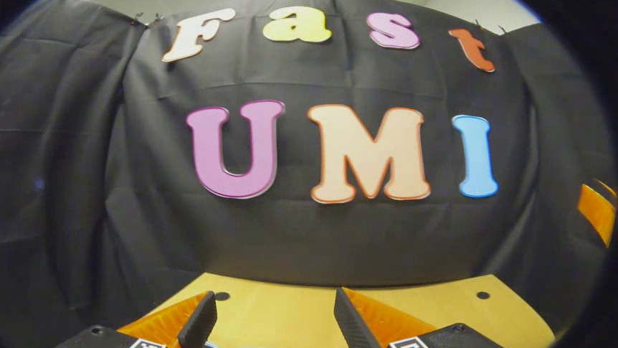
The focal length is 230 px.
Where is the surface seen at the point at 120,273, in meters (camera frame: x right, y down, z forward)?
(-0.740, 0.437, 0.597)

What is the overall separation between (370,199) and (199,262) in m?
0.627

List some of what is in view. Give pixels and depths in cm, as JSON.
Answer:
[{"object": "black cloth wall", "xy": [318, 248], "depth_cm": 64.0}, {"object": "wooden table", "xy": [433, 302], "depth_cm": 51.1}]

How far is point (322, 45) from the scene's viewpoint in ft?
1.999

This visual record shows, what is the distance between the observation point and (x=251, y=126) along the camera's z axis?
618 millimetres

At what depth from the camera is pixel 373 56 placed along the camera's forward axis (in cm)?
60.5

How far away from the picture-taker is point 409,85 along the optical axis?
1.960ft

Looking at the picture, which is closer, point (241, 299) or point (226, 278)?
point (241, 299)

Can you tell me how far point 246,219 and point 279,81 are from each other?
477mm

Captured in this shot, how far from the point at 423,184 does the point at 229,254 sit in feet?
2.125

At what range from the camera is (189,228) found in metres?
0.676

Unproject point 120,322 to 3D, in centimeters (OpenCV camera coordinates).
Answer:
(-75.8, 68.9, 49.9)

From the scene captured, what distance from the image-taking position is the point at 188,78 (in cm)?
64.1

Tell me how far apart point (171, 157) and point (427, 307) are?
95.5cm

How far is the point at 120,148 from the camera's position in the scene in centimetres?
64.9

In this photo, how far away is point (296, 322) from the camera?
1.520 feet
